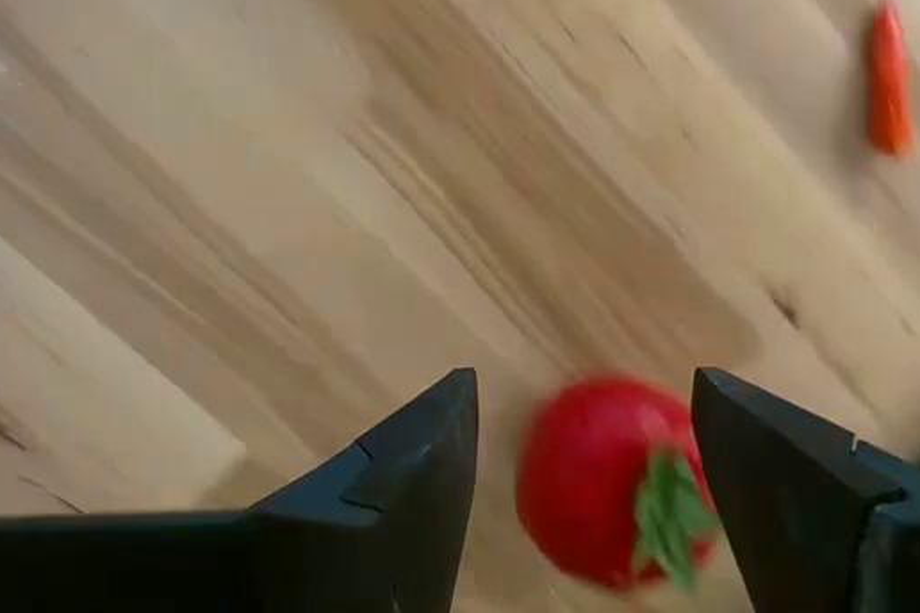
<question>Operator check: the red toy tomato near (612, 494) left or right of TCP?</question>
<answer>Right.</answer>
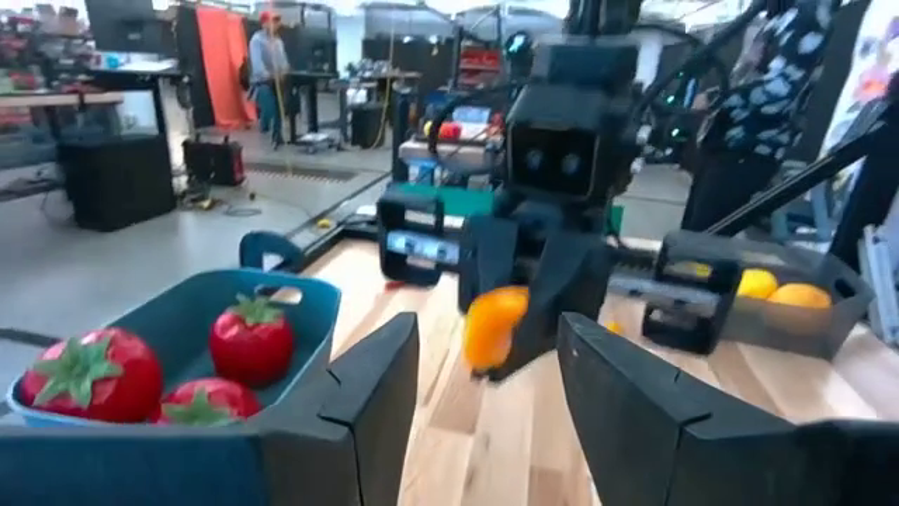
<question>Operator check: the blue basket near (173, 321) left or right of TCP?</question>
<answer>Left.</answer>
